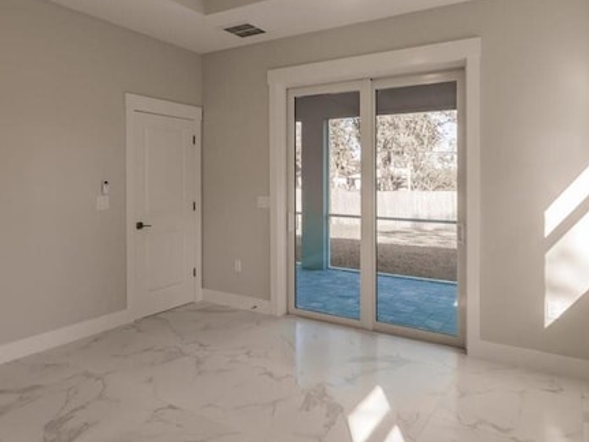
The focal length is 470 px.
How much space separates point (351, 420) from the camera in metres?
2.67

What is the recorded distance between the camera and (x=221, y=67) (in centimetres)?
479

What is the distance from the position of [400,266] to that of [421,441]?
71.8 inches

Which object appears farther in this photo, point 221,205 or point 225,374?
point 221,205

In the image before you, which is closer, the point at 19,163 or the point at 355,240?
the point at 19,163

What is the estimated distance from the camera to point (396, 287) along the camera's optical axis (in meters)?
4.18

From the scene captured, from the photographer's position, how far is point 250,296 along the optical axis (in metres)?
4.80

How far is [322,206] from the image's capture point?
4.45m

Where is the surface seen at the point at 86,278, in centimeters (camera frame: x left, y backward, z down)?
(174, -395, 48)

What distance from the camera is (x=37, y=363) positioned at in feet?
11.1

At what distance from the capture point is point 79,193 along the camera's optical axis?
384 centimetres

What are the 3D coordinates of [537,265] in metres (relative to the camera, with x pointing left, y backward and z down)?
(-1.68, -3.33, 0.30)

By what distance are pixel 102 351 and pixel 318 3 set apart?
312 cm

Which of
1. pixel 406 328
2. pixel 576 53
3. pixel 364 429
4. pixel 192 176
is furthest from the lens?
pixel 192 176

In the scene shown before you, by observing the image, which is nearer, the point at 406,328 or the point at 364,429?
the point at 364,429

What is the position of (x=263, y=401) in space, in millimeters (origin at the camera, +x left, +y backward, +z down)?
(186, -2885, 1070)

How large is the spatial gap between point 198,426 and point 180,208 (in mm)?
2610

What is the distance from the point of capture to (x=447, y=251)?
12.7 feet

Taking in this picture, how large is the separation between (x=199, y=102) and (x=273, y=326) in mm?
2419

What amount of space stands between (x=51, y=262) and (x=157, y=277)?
3.69 ft

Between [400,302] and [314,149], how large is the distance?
1.59m

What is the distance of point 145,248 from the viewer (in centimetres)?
447

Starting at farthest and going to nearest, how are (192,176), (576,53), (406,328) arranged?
(192,176)
(406,328)
(576,53)
